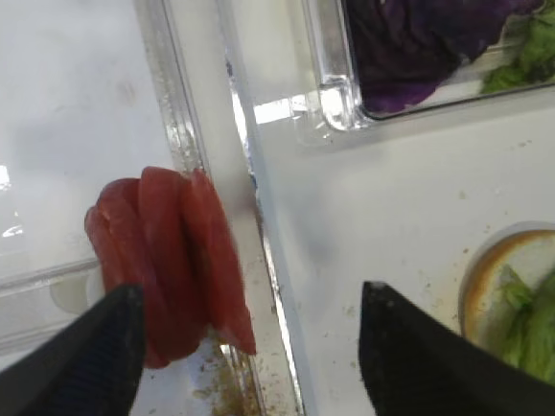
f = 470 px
**Question:** 0.2 meters forward along the gripper axis — would that still leave it short of the tomato slice at (159, 184)? Reply YES or NO.
**Answer:** NO.

**Question:** What left/right and up/down correction puts the tomato slice at (159, 184) dead ahead of the jaws? A rough figure will do. Answer in a sentence.
**Answer:** Slide 0.04 meters to the left and 0.01 meters up.

